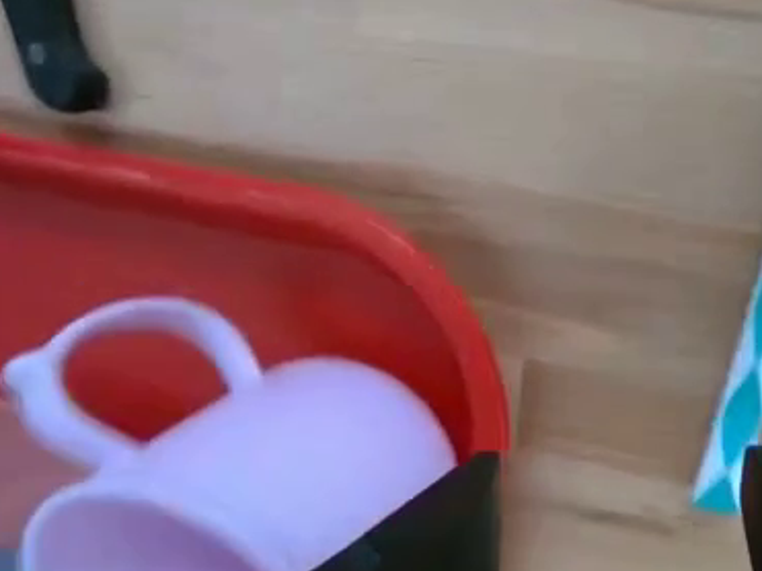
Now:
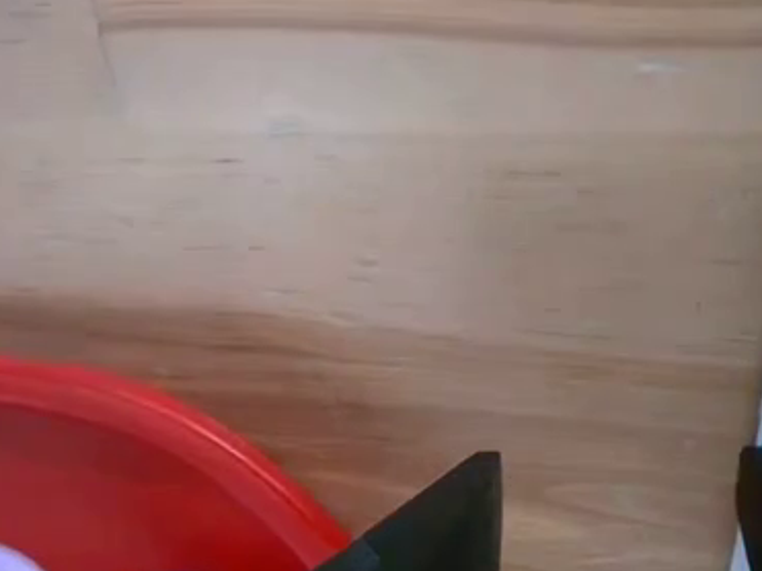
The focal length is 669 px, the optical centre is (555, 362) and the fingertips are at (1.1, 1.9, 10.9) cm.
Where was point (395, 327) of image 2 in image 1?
[519, 187]
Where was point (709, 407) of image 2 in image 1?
[725, 258]
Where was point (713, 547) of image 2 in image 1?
[717, 360]
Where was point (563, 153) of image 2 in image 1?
[648, 78]
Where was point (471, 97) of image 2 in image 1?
[588, 32]
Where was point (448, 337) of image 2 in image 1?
[554, 198]
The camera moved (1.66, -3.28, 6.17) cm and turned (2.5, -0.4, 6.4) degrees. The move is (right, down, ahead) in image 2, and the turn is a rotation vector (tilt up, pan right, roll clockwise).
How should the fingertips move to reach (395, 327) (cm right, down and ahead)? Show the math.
Match in image 1: (519, 187)
Lens distortion: small
With the camera's turn undone = (519, 187) rotated by (-2.5, 0.4, -6.4) degrees = (507, 223)
Parallax in x = 507 - 395 = 112 px
Pixels from centre = 507 - 555 = -48 px
Depth = (focal length * move right - pixels from centre * move ahead) / parallax = (669 * 1.66 - (-48) * 6.17) / 112 = (1110.54 - (-296.16)) / 112 = 1406.7 / 112 = 12.6 cm
Right of the camera = (x - centre x) * depth / focal length = (395 - 555) * 12.6 / 669 = -3.0 cm
Down from the camera = (y - centre y) * depth / focal length = (327 - 362) * 12.6 / 669 = -0.7 cm
Offset = (right, down, depth) - fingertips = (-3.0, -0.7, 12.6) - (1.1, 1.9, 10.9) = (-4.1, -2.6, 1.7) cm
Between the fingers? no
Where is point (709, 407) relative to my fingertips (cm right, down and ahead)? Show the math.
Match in image 1: (725, 258)
Lens distortion: small
With the camera's turn undone = (725, 258) rotated by (-2.5, 0.4, -6.4) degrees = (718, 269)
Parallax in y = 269 - 407 = -138 px
Pixels from centre = 269 - 362 = -93 px
Depth = (focal length * move down - pixels from centre * move ahead) / parallax = (669 * (-3.28) - (-93) * 6.17) / (-138) = (-2194.32 - (-573.81)) / (-138) = -1620.51 / (-138) = 11.7 cm
Right of the camera = (x - centre x) * depth / focal length = (709 - 555) * 11.7 / 669 = 2.7 cm
Down from the camera = (y - centre y) * depth / focal length = (407 - 362) * 11.7 / 669 = 0.8 cm
Offset = (right, down, depth) - fingertips = (2.7, 0.8, 11.7) - (1.1, 1.9, 10.9) = (1.6, -1.1, 0.8) cm
Between the fingers? maybe
